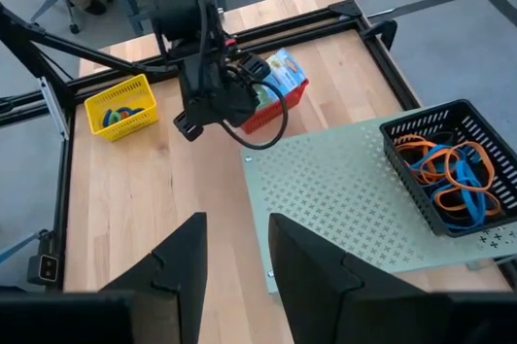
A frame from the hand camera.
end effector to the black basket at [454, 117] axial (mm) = 310
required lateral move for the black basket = right
